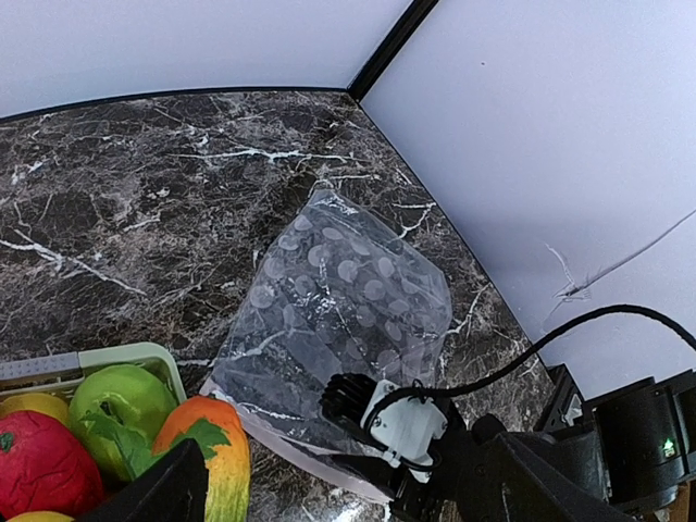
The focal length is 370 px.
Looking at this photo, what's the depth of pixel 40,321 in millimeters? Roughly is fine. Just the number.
250
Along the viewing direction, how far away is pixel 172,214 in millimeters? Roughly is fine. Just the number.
375
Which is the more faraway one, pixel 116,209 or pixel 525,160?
pixel 525,160
